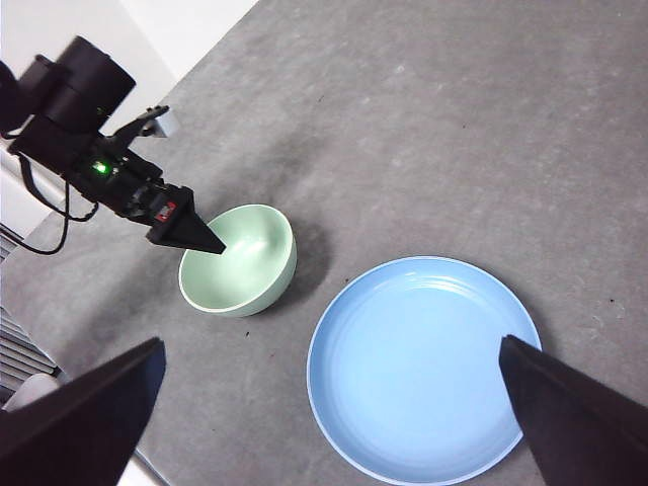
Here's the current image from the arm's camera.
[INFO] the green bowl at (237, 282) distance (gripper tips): 41.5 cm.
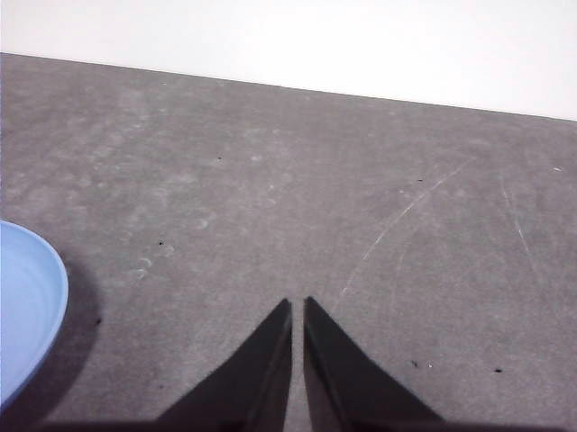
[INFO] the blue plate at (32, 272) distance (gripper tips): 22.0 cm.
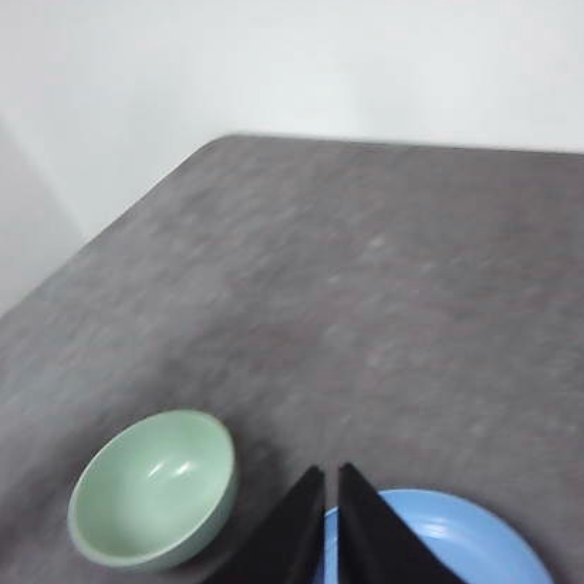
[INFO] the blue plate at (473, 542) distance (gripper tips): 34.8 cm.
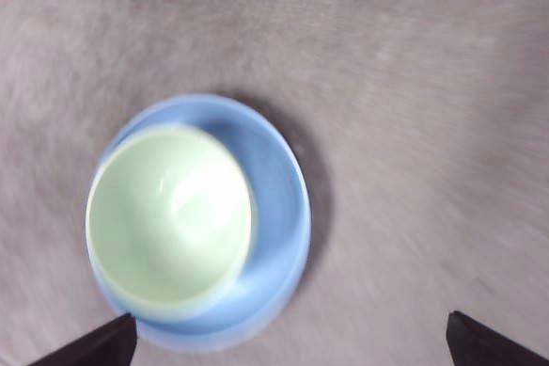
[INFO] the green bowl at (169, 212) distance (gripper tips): 25.0 cm.
